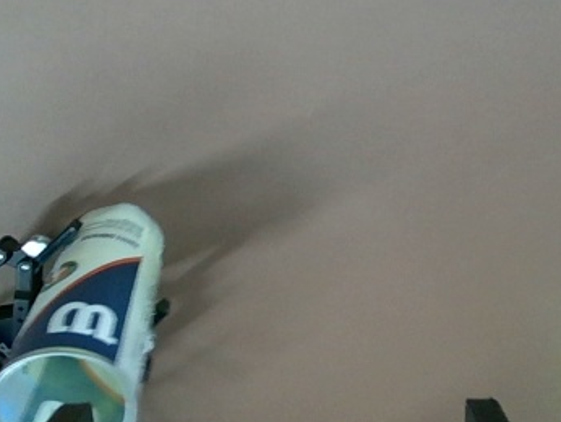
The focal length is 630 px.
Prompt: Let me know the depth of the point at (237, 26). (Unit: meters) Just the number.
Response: 0.468

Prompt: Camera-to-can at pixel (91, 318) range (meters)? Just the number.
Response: 0.361

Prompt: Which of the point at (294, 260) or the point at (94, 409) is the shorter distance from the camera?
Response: point at (94, 409)

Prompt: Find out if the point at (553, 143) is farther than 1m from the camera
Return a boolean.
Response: False

